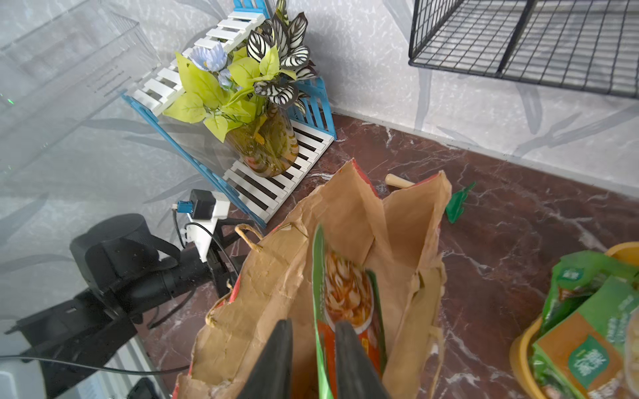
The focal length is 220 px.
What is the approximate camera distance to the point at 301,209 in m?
0.24

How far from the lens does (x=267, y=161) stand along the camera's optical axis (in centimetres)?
56.6

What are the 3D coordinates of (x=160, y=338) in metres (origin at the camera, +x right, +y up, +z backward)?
(-0.317, -0.269, -0.470)

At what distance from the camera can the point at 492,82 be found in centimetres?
40.2

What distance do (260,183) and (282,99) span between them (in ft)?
0.90

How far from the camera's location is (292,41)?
0.38 m

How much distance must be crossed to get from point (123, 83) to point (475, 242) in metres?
0.62

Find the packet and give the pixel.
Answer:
[348, 293]

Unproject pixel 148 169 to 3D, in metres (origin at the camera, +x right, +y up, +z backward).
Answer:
(-0.369, 0.066, -0.507)

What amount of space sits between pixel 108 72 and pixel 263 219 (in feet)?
1.12

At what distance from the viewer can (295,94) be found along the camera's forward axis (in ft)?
1.16

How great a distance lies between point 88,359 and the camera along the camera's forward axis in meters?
0.24

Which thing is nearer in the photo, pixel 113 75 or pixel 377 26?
pixel 113 75

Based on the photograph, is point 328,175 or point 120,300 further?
point 328,175

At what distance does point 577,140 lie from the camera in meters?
0.39

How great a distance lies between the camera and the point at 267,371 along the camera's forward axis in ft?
0.21

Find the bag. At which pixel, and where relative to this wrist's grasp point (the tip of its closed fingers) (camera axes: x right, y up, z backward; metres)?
(274, 276), offset (-0.042, -0.025, -0.147)

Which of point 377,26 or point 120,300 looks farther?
point 377,26

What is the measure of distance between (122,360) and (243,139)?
1.645 ft
